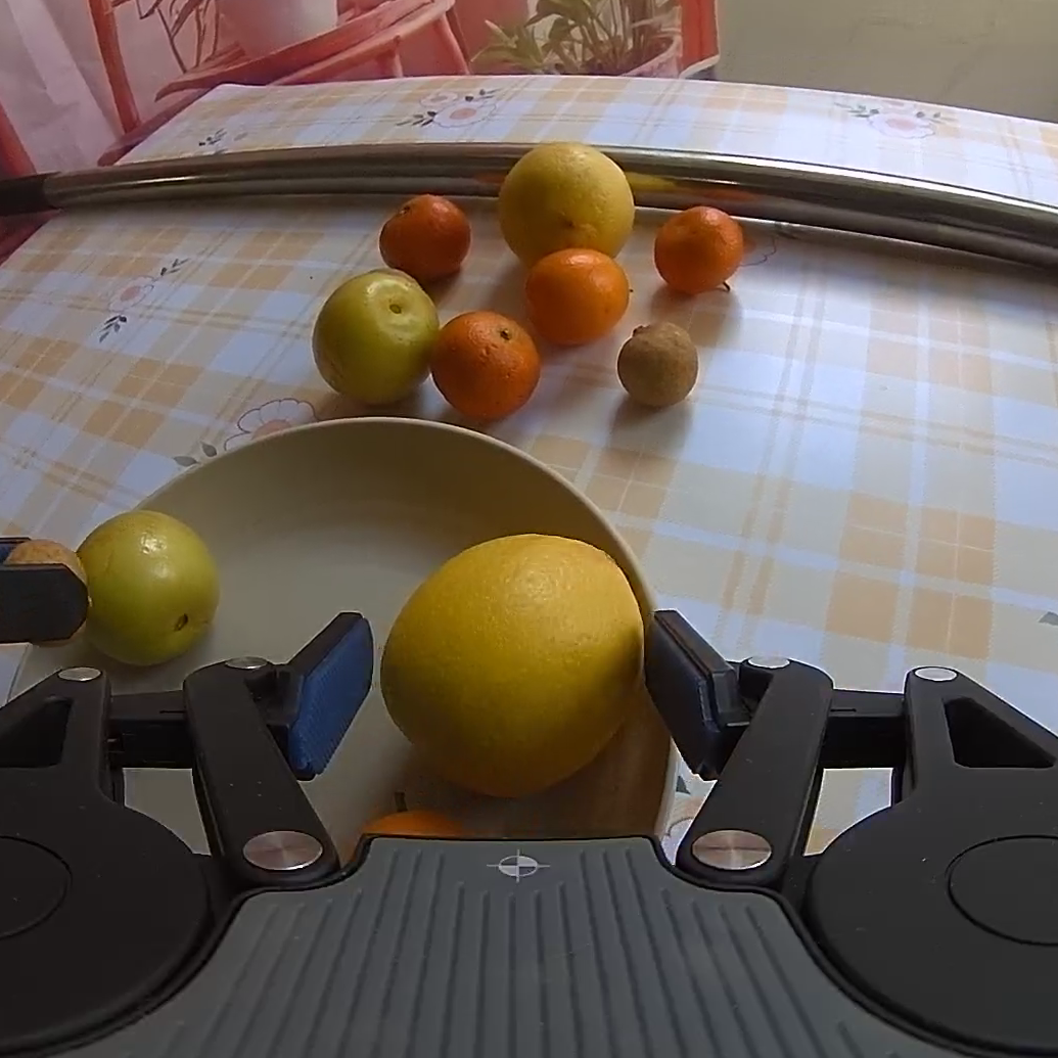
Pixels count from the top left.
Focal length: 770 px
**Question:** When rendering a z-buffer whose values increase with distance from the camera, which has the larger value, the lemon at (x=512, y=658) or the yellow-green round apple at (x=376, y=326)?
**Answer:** the yellow-green round apple

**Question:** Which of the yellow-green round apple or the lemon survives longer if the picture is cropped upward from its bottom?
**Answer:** the yellow-green round apple

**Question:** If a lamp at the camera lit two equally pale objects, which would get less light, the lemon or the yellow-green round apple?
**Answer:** the yellow-green round apple

